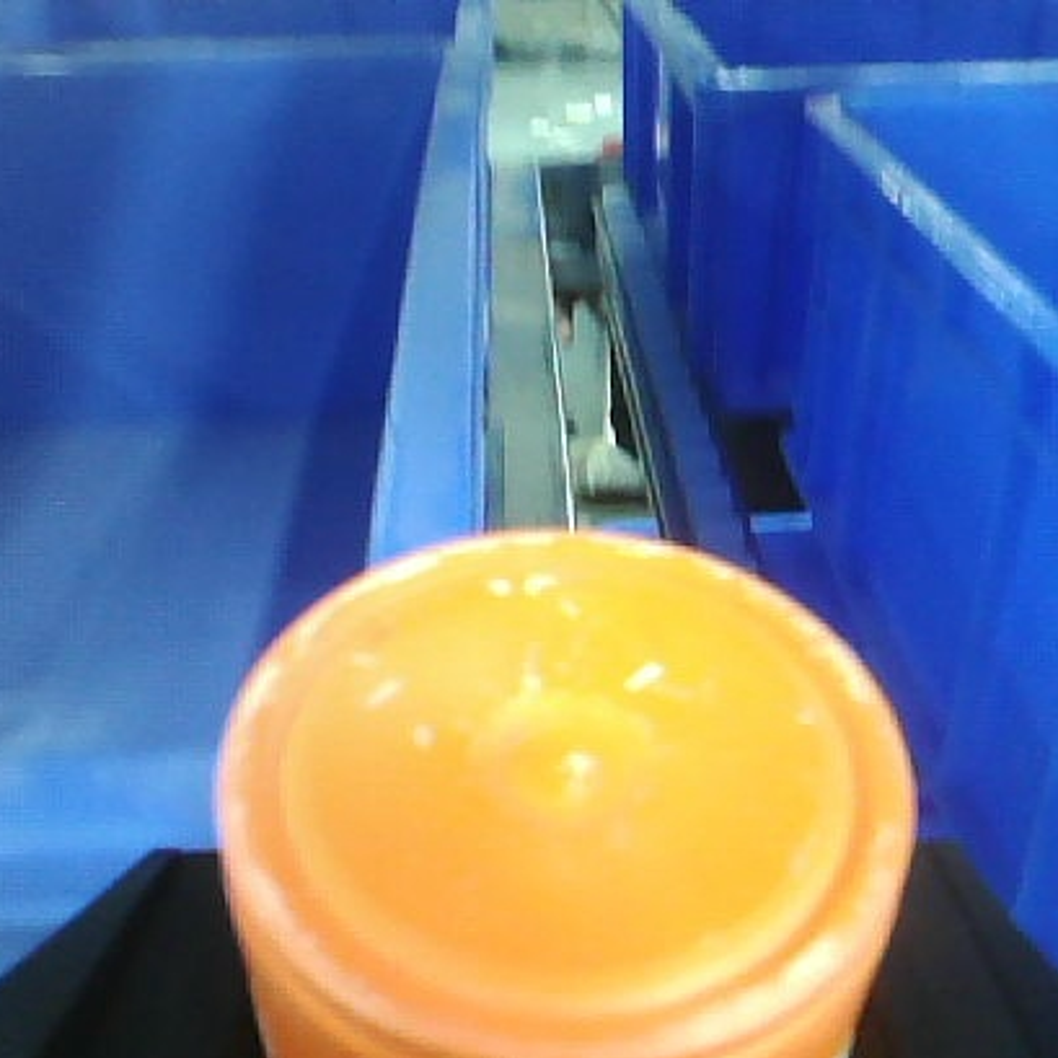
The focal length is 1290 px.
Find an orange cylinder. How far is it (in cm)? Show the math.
Position in the image: (567, 779)
Opposite edges: (226, 885), (904, 885)
Size in the image = 904 - 226 = 678 px
True size ≈ 4.3 cm
Distance from the camera = focal length * true size / size in the image = 1290 * 4.3 / 678 = 8.2 cm
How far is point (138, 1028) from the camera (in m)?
0.089
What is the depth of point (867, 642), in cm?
48.3
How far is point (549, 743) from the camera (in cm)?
8.7
